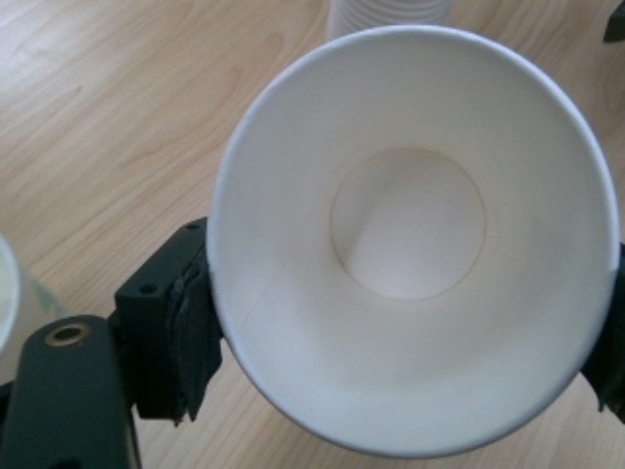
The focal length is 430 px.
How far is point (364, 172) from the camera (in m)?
0.122
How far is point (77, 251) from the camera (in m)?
0.214
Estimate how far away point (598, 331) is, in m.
0.076
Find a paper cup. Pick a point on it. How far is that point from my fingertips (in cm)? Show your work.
Where the fingertips would meet: pixel (377, 241), depth ≈ 11.2 cm
Paper cup: pixel (415, 243), depth ≈ 12.5 cm
Forward = object depth - fingertip depth = 12.5 - 11.2 = 1.3 cm
Right of the fingertips ≈ 1.2 cm
Down from the fingertips ≈ 0.1 cm
Total distance = sqrt(forward^2 + right^2 + down^2) = sqrt(1.3^2 + 1.2^2 + 0.1^2) = 1.8 cm
